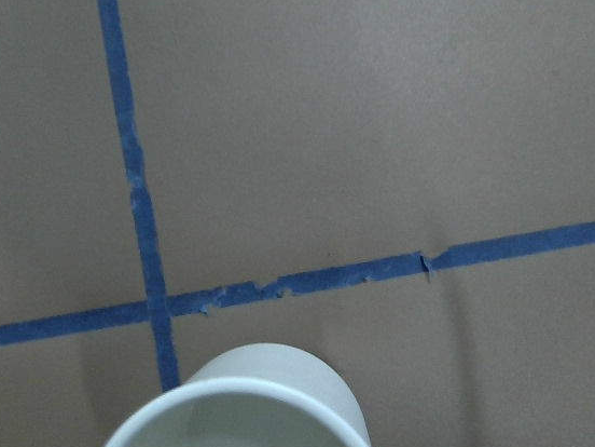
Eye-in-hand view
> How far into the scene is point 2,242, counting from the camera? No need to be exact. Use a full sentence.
The camera sees point 2,242 at a depth of 24 centimeters.
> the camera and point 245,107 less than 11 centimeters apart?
no
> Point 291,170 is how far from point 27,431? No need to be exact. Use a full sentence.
The direct distance between point 27,431 and point 291,170 works out to 18 centimeters.
